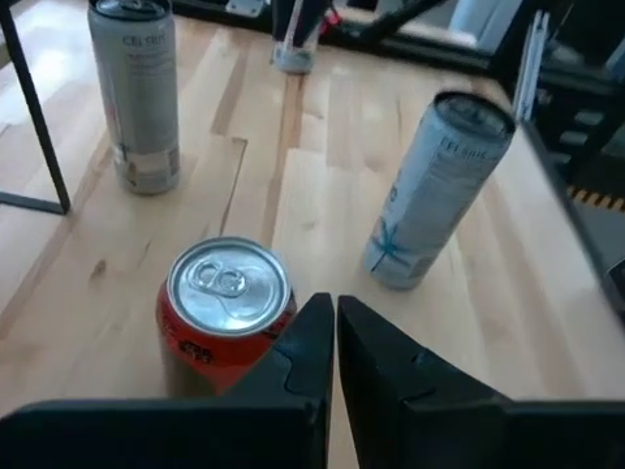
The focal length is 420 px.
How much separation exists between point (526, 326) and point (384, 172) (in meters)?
0.208

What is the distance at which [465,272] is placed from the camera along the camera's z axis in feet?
1.279

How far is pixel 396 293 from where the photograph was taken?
0.357m

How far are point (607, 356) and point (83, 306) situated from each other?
415 mm

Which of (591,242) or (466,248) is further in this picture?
(591,242)

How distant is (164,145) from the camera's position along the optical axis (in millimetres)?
346

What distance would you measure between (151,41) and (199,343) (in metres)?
0.214

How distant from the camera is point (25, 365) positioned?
257 millimetres

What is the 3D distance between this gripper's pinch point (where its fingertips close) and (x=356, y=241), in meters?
0.281

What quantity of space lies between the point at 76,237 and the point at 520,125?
57.9 centimetres

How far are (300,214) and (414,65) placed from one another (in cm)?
40.4

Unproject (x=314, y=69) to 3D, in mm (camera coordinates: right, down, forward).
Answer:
(2, -232, 596)

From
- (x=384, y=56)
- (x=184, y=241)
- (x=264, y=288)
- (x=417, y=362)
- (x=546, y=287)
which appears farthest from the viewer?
(x=384, y=56)

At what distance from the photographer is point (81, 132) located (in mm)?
414

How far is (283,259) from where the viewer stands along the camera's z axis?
0.357m

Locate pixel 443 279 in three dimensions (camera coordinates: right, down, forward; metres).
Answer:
(0.116, 0.040, 0.378)

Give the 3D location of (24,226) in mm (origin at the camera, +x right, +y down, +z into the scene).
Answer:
(-231, -7, 327)

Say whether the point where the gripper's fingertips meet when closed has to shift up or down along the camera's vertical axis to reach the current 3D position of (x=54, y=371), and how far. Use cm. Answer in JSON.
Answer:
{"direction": "down", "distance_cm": 6.7}

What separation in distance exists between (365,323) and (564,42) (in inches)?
153.85

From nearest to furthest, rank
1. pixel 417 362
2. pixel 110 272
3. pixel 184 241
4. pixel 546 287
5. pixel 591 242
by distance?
1. pixel 417 362
2. pixel 110 272
3. pixel 184 241
4. pixel 546 287
5. pixel 591 242

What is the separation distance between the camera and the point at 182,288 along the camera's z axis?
0.587 feet

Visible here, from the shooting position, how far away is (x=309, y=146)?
47.3cm

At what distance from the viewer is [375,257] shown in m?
0.349

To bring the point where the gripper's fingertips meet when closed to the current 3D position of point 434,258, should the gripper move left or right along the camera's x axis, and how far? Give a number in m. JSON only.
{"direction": "right", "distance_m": 0.089}

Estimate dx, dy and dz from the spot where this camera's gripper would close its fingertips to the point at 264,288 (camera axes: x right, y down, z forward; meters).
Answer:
(-0.027, 0.004, 0.076)

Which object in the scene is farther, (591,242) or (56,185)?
(591,242)
